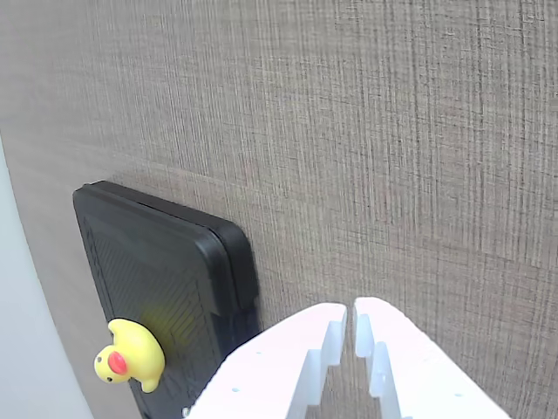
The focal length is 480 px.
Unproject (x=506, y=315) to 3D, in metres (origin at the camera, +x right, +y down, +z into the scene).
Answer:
(0.053, 0.030, 0.119)

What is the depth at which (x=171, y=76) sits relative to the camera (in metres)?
0.176

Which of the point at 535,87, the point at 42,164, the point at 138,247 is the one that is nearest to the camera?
the point at 535,87

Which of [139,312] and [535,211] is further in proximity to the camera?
[139,312]

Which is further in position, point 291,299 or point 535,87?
point 291,299

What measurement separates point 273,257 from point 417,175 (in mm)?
70

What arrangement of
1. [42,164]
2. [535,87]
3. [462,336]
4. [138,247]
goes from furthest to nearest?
[42,164]
[138,247]
[462,336]
[535,87]

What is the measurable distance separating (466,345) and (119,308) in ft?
0.622

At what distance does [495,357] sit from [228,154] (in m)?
0.114

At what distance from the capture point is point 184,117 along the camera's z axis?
0.588 ft

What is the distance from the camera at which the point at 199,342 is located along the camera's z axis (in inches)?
7.49

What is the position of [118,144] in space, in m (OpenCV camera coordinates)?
(-0.098, -0.031, 0.221)

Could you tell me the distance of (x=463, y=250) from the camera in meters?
0.122

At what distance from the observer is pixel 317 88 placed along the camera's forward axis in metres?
0.135

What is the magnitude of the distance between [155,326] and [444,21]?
0.186 meters

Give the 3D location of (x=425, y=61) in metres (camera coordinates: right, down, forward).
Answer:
(0.027, -0.036, 0.110)

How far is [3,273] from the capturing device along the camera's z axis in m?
0.375

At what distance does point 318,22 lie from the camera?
126mm

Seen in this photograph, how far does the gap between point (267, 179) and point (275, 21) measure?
5.4cm

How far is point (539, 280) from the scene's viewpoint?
0.360 feet

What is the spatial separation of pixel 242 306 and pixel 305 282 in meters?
0.029

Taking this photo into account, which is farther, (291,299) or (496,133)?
(291,299)

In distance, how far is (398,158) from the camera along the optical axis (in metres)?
0.126
